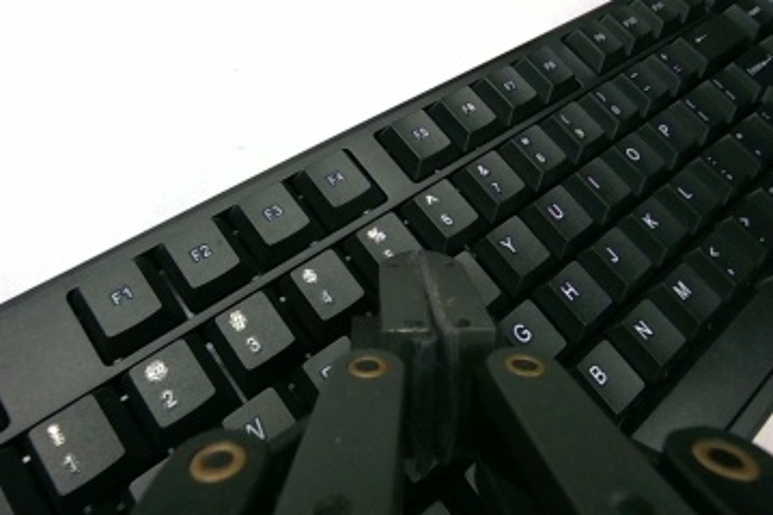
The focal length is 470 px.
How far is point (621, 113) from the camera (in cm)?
14.9
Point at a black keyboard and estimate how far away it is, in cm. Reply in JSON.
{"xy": [608, 166], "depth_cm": 13.9}
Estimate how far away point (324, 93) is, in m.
0.163
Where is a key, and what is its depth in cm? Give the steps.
Pixel: (125, 307)
Edges: (84, 328), (163, 284)
Apparent size = √((163 - 84)² + (328 - 284)²) = 90 px
Real size ≈ 1.8 cm
Distance from the camera = focal length × real size / apparent size = 470 × 1.8 / 90 = 9.4 cm
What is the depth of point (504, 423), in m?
0.062
